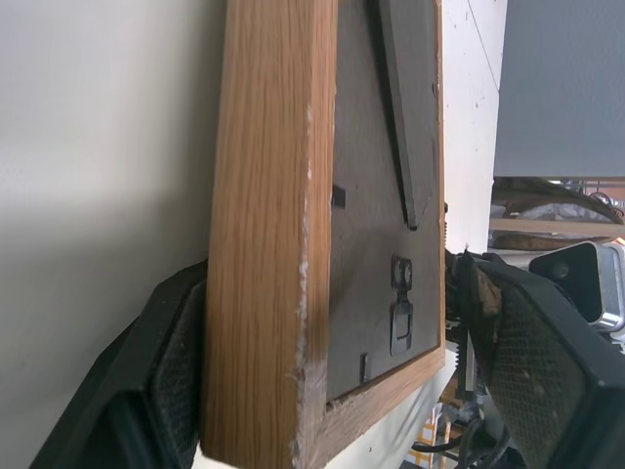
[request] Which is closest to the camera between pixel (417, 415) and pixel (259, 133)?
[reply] pixel (259, 133)
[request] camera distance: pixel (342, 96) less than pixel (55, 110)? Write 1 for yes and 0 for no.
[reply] 0
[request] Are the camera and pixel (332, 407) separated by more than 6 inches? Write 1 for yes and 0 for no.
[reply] 0
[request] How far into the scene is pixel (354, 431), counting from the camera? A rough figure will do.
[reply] 4 inches
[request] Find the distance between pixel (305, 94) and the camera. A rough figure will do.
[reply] 3 inches
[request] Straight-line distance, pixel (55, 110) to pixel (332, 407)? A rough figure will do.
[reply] 3 inches
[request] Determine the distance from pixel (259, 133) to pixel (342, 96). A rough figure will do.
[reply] 1 inch
